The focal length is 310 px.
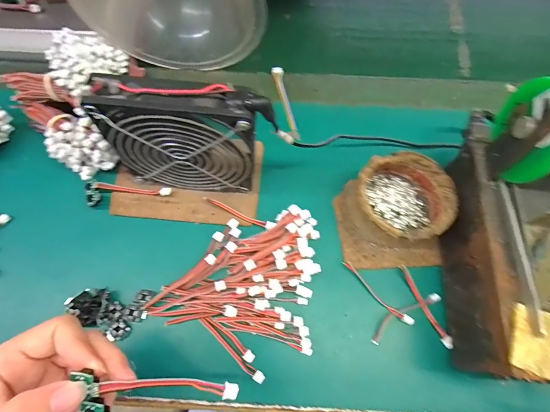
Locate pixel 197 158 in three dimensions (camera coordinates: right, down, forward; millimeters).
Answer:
(-65, -39, 257)

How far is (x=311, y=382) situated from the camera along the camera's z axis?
0.874 ft

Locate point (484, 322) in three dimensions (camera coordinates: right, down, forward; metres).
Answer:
(0.153, 0.087, 0.241)

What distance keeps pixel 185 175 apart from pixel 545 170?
10.44 inches

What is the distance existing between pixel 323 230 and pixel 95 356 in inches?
8.49

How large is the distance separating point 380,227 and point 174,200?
0.20m

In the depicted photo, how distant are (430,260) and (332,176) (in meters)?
0.12

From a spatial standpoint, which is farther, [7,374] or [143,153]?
[143,153]

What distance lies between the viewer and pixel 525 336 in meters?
0.22

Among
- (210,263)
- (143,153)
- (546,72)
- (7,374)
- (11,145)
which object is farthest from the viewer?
(546,72)

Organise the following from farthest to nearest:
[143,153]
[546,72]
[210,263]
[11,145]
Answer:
[546,72], [11,145], [210,263], [143,153]

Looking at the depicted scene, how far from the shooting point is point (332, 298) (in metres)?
0.29

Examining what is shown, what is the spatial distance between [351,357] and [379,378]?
0.088ft

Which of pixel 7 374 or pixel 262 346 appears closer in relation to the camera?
pixel 7 374

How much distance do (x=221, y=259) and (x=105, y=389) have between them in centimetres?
14.2

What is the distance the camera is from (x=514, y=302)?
0.23m

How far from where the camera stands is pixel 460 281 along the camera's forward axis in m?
0.28

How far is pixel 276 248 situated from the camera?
283 millimetres

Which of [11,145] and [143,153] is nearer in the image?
[143,153]

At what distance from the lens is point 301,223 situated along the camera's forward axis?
0.973 ft

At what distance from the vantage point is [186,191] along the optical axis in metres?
0.31

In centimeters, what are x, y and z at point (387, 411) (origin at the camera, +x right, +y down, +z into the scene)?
(9.2, 16.9, 26.0)

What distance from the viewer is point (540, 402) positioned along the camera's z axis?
0.938 ft
